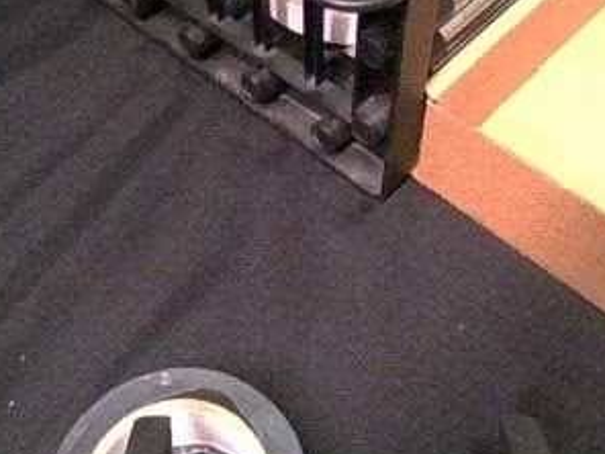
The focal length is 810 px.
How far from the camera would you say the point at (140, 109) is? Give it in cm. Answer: about 27.9 cm
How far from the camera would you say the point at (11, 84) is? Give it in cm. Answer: about 28.7 cm
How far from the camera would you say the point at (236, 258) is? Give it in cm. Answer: about 24.3 cm
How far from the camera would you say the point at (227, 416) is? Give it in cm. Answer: about 19.2 cm
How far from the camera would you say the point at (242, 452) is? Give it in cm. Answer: about 19.5 cm
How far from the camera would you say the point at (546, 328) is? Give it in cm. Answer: about 22.7 cm
